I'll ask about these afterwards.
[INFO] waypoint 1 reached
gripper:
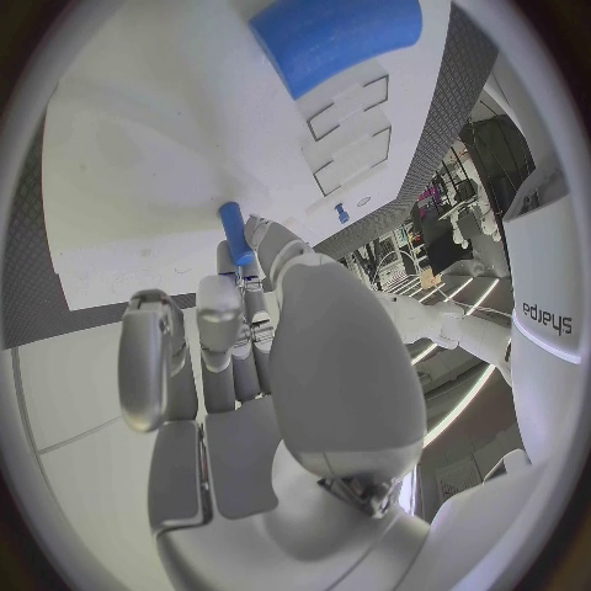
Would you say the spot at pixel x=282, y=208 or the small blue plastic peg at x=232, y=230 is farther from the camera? the spot at pixel x=282, y=208
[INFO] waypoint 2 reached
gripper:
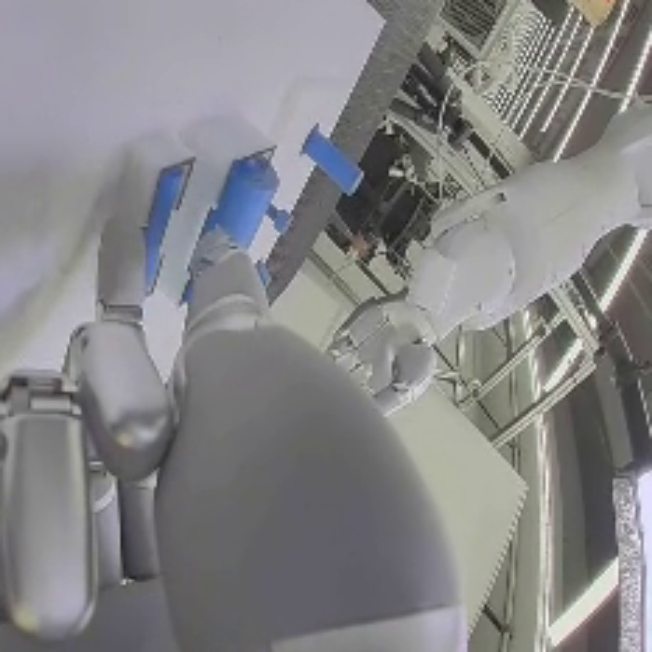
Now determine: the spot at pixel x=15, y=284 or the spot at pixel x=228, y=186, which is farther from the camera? the spot at pixel x=228, y=186
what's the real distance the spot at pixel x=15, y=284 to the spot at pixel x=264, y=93 13.4 cm
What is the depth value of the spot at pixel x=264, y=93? 16.9 cm
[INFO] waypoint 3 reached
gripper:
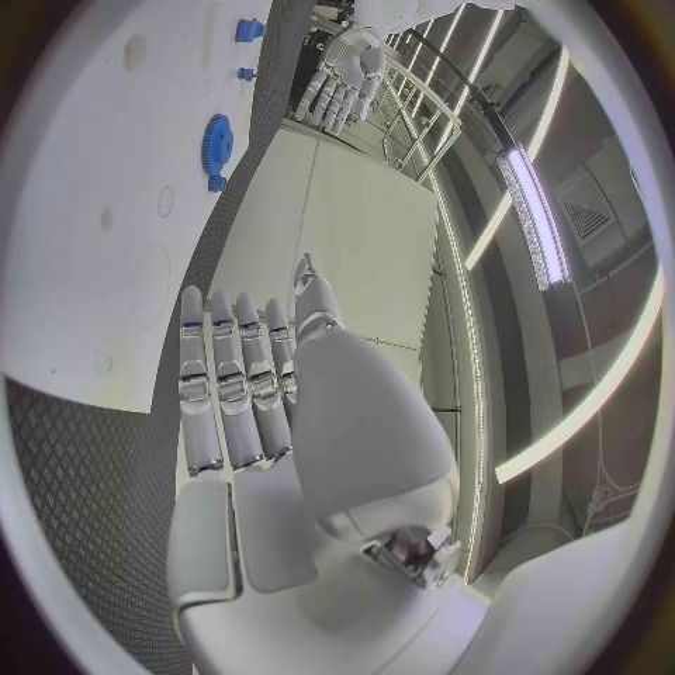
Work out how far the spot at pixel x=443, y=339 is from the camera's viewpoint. 184.0 cm
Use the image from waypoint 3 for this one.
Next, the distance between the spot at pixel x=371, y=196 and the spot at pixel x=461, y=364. 160.6 cm
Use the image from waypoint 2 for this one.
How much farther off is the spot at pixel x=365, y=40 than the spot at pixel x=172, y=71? 17.7 cm
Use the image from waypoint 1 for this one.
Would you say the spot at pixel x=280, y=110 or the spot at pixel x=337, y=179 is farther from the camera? the spot at pixel x=337, y=179
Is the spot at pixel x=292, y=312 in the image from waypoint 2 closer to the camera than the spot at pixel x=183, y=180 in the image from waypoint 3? nope
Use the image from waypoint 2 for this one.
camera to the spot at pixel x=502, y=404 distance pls 262.4 cm
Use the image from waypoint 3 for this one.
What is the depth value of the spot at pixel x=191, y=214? 17.6 cm
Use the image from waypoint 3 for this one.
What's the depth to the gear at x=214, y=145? 15.0 cm
